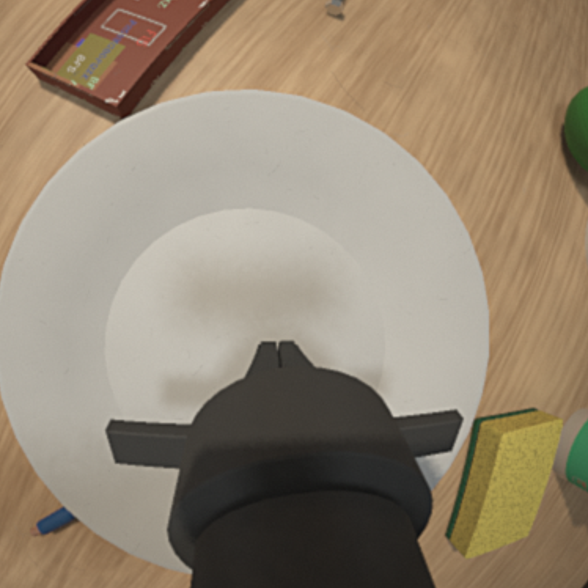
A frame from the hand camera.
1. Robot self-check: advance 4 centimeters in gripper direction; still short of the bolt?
yes
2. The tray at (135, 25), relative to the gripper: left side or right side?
left
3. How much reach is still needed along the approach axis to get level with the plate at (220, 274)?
1.5 centimeters
